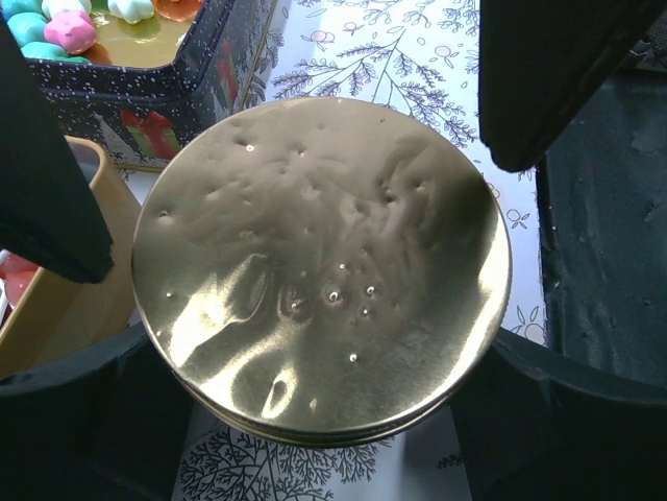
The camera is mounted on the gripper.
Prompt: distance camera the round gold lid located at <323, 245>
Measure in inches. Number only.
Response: 3.4

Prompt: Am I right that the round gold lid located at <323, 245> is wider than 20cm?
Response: No

